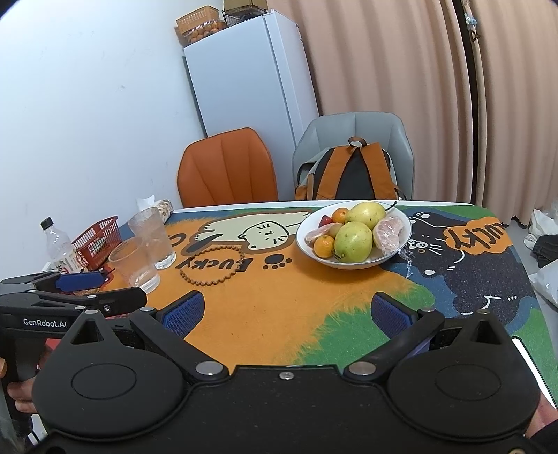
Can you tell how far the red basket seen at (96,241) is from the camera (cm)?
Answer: 61.2 centimeters
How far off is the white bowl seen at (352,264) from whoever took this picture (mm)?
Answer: 365 millimeters
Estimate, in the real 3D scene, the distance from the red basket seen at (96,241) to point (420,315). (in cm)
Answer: 80.2 centimeters
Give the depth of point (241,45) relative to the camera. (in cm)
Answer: 98.8 centimeters
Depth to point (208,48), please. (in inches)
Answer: 40.3 inches
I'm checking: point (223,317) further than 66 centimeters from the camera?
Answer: no
